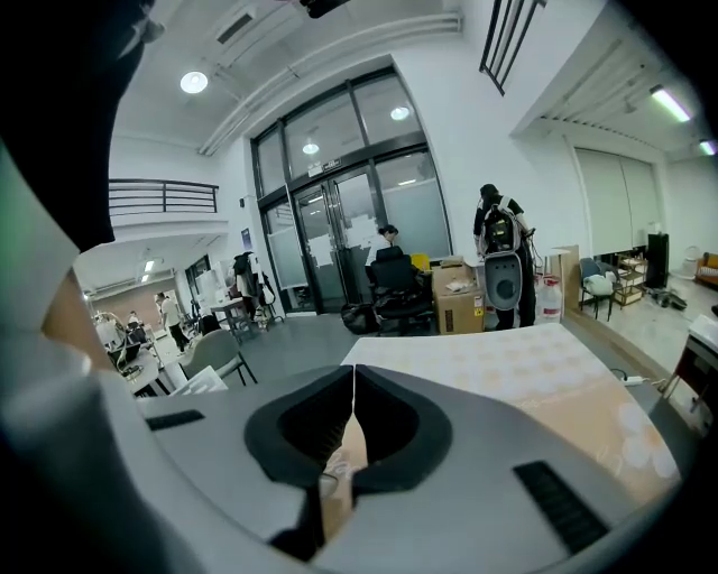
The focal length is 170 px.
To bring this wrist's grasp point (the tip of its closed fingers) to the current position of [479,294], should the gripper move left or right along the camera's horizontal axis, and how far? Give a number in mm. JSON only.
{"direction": "right", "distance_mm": 1207}

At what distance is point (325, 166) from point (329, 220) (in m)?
0.95

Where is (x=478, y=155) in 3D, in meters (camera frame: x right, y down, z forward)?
(1.588, -1.695, 1.628)

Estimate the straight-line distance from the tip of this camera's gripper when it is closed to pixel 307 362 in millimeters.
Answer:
2022

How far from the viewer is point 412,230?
2.46 meters

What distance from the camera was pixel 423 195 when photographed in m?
2.28

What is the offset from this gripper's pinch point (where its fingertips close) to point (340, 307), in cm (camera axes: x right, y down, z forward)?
(-33.0, 41.1, 305.0)

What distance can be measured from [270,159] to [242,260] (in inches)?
90.68

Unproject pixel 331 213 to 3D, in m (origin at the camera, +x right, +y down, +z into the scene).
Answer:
(-0.462, -1.205, 2.772)

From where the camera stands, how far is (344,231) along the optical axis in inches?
109.69

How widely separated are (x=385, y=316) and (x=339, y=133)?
3147mm

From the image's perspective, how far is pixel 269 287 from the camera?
3.04 m

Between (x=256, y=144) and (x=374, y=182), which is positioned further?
(x=256, y=144)

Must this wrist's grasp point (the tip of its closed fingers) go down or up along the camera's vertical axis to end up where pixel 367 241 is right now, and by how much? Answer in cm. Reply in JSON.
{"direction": "up", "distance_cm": 73.5}

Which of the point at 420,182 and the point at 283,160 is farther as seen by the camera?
the point at 283,160

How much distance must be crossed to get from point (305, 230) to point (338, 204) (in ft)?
2.63

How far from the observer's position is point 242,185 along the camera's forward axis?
9.603ft

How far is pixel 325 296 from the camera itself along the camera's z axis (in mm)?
3230

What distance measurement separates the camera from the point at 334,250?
9.551ft

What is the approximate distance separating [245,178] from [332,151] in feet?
6.54

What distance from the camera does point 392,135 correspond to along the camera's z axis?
2170 mm

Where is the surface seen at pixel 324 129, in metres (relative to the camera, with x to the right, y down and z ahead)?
(-0.624, -2.870, 2.470)

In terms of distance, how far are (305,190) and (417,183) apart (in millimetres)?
1964

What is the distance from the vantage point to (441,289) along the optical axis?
1770 mm
